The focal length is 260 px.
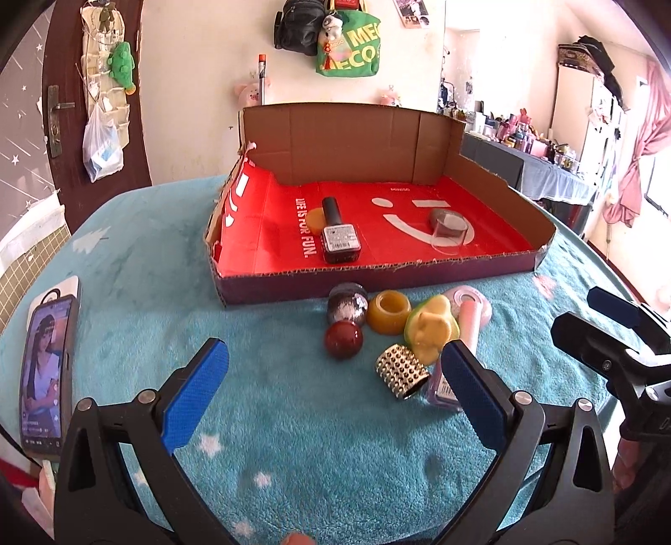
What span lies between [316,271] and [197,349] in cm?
10.6

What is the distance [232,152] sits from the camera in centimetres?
124.0

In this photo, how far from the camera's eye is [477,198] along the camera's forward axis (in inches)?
13.88

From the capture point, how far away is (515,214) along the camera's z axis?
0.913ft

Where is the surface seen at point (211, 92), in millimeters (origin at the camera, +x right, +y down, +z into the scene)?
(-626, -902, 1000)

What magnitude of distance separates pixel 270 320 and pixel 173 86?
4.749ft

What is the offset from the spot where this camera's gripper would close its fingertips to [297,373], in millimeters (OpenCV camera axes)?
(-23, 35, 29)

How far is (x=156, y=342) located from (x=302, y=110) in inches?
13.69

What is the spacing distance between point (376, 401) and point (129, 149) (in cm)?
143.3

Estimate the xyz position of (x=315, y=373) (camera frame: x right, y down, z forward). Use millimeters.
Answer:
(-12, 70, 161)

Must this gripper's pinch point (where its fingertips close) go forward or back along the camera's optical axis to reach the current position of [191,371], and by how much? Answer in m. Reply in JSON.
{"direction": "back", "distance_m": 0.052}

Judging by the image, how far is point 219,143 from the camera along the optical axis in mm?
1190

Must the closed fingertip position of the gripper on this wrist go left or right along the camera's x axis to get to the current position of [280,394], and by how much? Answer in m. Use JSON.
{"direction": "left", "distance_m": 0.033}

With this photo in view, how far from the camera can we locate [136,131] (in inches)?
35.80

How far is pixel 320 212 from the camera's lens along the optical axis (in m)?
0.281

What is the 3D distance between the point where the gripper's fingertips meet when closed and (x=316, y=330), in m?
0.061

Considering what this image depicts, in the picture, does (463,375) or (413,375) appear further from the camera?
(413,375)

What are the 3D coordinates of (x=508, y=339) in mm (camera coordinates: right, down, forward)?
(153, 63, 182)

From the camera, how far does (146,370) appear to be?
0.470 ft

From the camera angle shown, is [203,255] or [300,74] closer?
[203,255]

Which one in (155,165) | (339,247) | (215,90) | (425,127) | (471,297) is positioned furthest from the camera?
(155,165)

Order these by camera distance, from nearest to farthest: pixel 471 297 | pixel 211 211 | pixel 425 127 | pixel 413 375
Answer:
1. pixel 413 375
2. pixel 471 297
3. pixel 211 211
4. pixel 425 127

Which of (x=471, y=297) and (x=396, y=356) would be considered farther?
(x=471, y=297)

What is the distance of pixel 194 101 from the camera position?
39.48 inches

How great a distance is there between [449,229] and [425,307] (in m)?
0.155

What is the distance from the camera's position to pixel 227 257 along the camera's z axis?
0.201 meters

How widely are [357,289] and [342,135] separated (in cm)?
28.0
